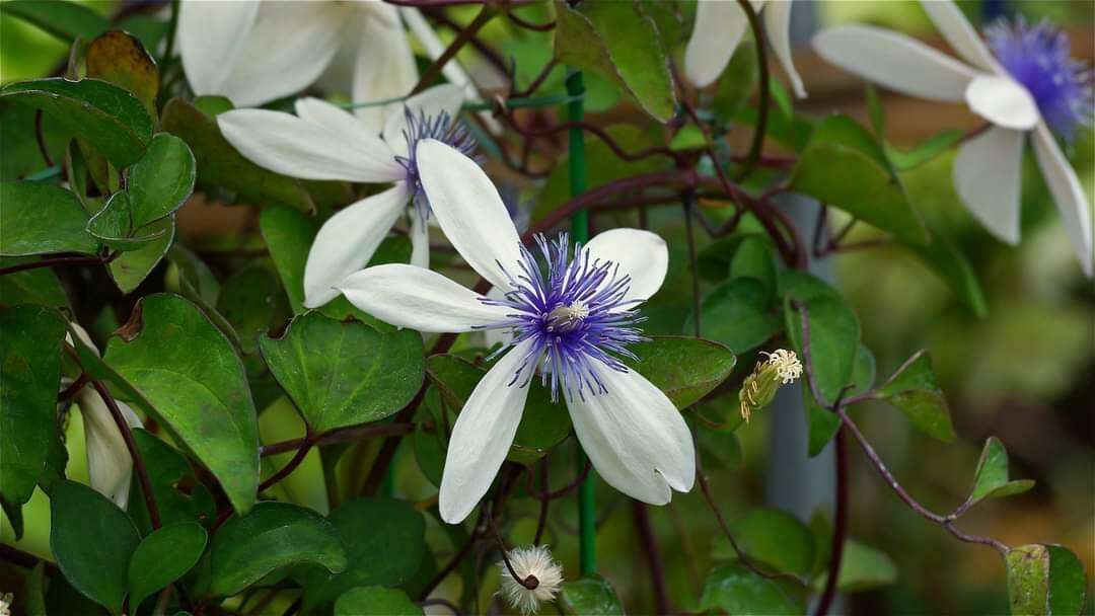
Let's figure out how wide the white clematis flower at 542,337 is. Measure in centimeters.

8.5

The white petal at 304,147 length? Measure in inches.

1.6

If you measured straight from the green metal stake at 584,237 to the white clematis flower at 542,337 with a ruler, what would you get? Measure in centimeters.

6.5

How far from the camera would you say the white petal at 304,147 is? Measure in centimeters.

33.5

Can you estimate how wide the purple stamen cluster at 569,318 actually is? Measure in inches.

1.3

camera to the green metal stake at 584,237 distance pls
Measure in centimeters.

36.5

